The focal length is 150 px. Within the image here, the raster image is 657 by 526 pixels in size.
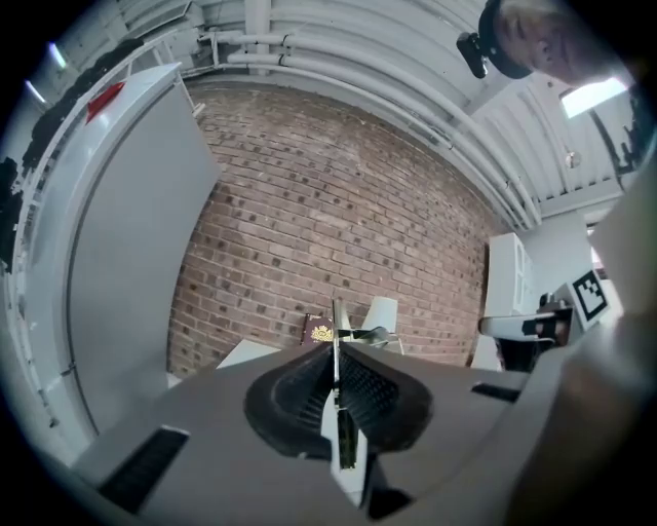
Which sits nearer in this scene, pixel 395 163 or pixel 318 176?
pixel 318 176

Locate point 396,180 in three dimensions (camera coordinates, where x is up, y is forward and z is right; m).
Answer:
(0.555, 0.926, 0.444)

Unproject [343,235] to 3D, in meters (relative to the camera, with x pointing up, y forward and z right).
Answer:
(0.140, 0.800, 0.066)

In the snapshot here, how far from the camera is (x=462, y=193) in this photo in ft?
3.663

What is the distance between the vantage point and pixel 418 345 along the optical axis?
851 mm

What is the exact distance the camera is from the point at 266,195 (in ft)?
2.386

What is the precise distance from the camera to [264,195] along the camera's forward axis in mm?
725

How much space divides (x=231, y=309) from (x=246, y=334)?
138 millimetres

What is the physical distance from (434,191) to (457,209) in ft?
0.950

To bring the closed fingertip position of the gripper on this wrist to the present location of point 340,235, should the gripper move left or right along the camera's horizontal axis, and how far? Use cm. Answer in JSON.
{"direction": "right", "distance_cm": 4.2}

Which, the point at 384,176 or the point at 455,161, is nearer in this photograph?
the point at 384,176

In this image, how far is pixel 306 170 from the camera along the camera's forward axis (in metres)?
0.789

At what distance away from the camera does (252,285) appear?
674mm

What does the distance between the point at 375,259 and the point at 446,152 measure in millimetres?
1385

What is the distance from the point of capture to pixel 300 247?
0.744 meters

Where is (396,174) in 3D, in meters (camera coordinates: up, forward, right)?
(0.609, 0.934, 0.454)

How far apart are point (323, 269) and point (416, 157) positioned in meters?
1.162

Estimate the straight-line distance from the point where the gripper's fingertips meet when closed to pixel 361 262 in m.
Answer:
0.719

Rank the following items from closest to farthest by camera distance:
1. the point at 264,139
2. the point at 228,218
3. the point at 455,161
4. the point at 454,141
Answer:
1. the point at 228,218
2. the point at 264,139
3. the point at 454,141
4. the point at 455,161

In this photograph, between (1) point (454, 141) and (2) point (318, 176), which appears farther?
(1) point (454, 141)

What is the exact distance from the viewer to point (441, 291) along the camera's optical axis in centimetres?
93.2

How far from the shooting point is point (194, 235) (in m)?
0.624

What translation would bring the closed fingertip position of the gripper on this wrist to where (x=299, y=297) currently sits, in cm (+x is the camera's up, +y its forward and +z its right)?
(-11.3, 61.0, -15.8)

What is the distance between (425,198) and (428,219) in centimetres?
16.0

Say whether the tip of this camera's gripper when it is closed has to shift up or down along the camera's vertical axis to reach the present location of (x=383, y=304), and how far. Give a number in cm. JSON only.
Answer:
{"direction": "down", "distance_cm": 13.7}

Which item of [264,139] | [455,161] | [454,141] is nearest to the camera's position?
[264,139]

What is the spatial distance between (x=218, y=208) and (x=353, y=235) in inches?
28.52
